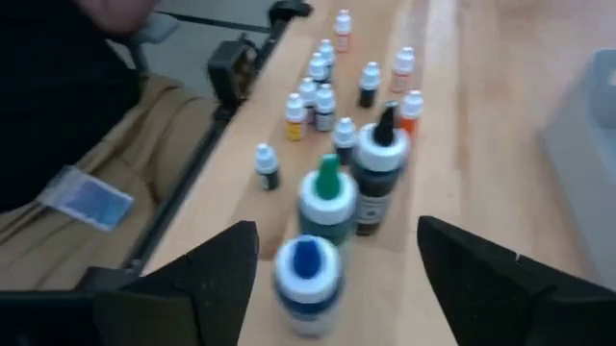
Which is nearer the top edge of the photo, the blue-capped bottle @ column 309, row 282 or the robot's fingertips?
The robot's fingertips are nearer the top of the photo than the blue-capped bottle @ column 309, row 282.
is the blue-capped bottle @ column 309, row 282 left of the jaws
yes
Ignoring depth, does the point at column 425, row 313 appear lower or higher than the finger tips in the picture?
In the picture, the point at column 425, row 313 appears lower than the finger tips.
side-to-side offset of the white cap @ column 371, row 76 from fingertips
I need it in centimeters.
Approximately 4.8cm right.
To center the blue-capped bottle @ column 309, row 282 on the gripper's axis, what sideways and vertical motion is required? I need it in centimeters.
Move 1.1cm left and 3.6cm down.
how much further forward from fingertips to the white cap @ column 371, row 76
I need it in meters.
0.221m ahead.
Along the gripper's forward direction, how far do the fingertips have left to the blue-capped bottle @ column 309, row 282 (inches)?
About 0.6in.
